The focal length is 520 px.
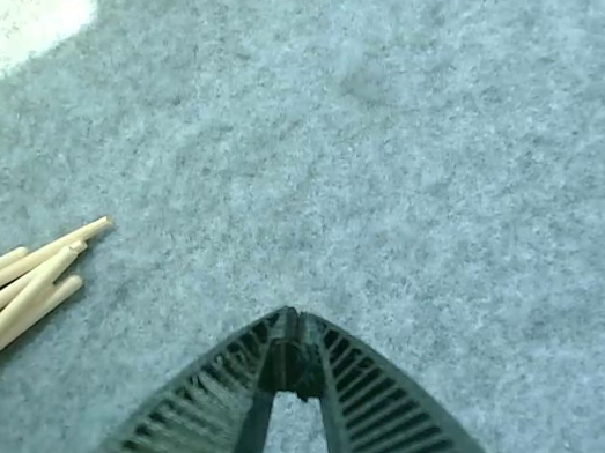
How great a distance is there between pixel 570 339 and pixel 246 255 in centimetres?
10.5

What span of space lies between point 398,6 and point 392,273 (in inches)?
4.27

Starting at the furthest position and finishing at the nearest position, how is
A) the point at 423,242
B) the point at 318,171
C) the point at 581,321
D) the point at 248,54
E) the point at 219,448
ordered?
the point at 248,54, the point at 318,171, the point at 423,242, the point at 581,321, the point at 219,448

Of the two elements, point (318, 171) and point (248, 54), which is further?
point (248, 54)

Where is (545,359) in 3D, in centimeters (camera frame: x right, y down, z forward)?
(6.8, 3.8, 14.4)

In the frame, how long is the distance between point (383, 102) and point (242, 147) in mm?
56

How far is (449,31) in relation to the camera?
0.192m

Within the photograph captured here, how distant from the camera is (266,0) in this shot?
0.737ft

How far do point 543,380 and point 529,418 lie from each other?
0.036 feet

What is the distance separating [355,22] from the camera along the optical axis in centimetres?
20.6

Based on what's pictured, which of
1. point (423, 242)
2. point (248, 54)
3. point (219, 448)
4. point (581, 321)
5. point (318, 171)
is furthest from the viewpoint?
point (248, 54)

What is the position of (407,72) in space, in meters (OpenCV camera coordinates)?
(0.039, -0.057, 0.191)

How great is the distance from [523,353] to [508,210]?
0.145 feet

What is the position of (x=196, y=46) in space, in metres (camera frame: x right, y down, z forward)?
(-0.045, -0.077, 0.226)

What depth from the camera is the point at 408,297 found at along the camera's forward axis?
16.1cm

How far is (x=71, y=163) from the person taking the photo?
222 mm

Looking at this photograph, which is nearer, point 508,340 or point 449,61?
point 508,340

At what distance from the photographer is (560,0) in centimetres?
18.3

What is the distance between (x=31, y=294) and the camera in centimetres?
19.6

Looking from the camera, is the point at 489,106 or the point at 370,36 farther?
the point at 370,36

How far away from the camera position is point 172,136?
0.695ft

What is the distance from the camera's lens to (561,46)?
0.579 ft
